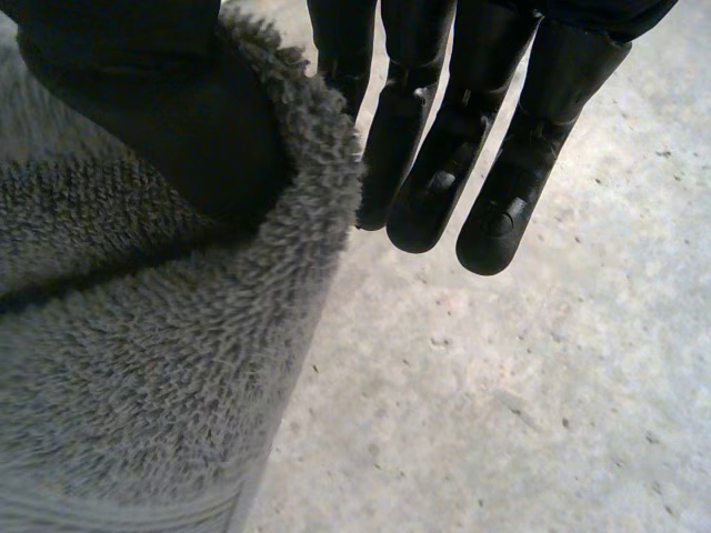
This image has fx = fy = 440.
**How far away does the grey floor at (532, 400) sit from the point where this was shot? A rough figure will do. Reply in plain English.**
The distance from the camera to the grey floor at (532, 400) is 58 centimetres.

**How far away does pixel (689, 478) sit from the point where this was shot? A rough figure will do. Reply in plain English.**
The distance from the camera to pixel (689, 478) is 55 centimetres.

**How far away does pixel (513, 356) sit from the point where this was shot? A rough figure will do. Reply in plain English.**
The distance from the camera to pixel (513, 356) is 61 centimetres.

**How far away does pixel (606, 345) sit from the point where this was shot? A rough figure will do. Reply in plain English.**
The distance from the camera to pixel (606, 345) is 61 centimetres.

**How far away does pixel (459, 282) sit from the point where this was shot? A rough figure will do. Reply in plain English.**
The distance from the camera to pixel (459, 282) is 65 centimetres.

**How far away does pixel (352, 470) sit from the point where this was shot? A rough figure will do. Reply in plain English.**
The distance from the camera to pixel (352, 470) is 55 centimetres.

